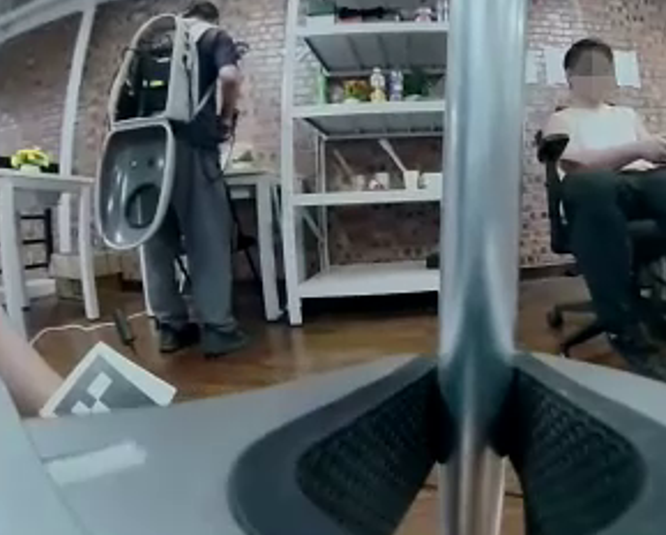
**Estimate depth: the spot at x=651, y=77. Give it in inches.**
It's roughly 59.4 in from the lens.

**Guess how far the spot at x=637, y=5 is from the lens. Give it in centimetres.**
I'd estimate 143.5 cm.

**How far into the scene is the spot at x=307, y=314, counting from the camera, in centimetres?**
Looks like 186.9 cm.

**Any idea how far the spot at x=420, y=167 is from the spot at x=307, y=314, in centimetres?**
Around 106.1 cm, point to point.

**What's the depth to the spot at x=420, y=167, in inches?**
Approximately 80.6 in.

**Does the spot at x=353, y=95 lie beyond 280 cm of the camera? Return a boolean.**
false

